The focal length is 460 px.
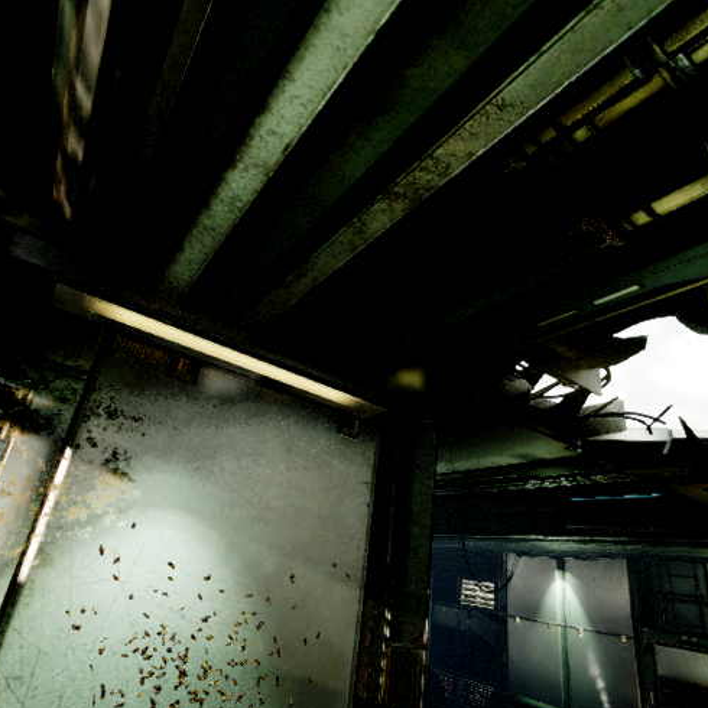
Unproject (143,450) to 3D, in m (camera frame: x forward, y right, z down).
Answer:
(1.99, -0.94, 0.43)

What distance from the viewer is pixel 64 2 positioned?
129 centimetres

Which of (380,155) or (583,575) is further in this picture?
(583,575)

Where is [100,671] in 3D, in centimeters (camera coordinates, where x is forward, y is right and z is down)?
(165, -97, 122)

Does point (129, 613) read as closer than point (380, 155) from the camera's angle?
No

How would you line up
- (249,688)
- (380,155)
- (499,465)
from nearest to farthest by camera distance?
(380,155), (249,688), (499,465)

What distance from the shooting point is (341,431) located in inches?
104

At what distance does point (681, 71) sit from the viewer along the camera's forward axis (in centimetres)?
111

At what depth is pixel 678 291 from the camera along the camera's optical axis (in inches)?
85.1

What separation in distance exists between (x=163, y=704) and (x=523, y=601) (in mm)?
13559

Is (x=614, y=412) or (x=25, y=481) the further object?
(x=614, y=412)

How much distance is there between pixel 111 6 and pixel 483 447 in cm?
445

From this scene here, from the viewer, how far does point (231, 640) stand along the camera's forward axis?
186cm

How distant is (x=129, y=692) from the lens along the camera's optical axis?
5.51ft

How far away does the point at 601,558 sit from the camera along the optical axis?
38.4 feet

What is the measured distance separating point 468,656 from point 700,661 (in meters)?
6.07

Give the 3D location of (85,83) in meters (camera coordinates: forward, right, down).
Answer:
(1.38, -0.80, -0.80)

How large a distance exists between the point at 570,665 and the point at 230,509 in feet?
42.5

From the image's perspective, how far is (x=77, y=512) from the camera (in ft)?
5.79

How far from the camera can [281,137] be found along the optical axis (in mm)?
1117

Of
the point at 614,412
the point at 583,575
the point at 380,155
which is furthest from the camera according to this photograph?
the point at 583,575

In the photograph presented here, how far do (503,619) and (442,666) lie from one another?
2983 millimetres

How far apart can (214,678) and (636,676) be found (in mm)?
12218
